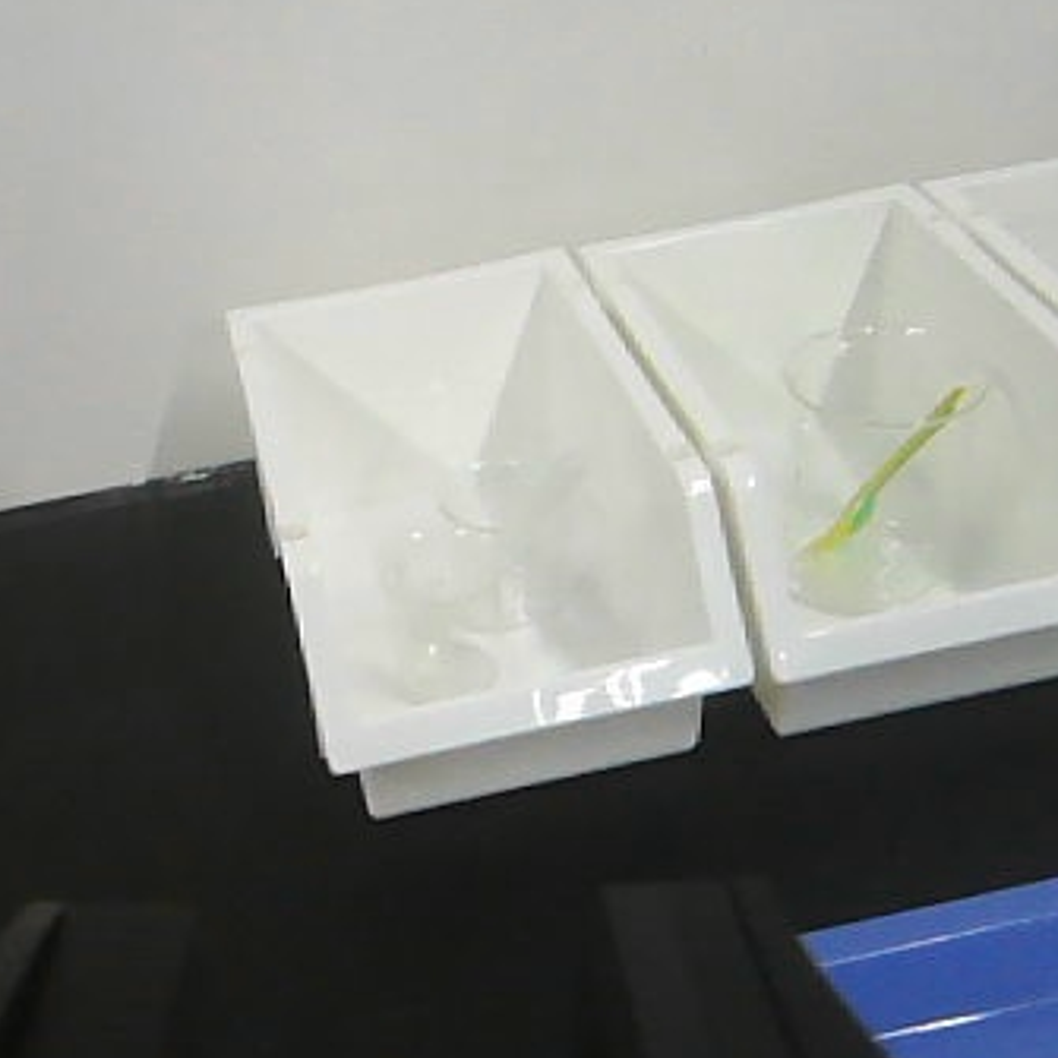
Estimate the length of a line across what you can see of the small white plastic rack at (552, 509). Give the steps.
Actual size ≈ 15.1 cm
Edge pixels: (286, 569), (708, 475)
Size in pixels = √((708 − 286)² + (569 − 475)²) = 432 px
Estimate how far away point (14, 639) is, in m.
0.694
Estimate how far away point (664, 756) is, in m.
0.592
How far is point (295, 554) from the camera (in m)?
0.538
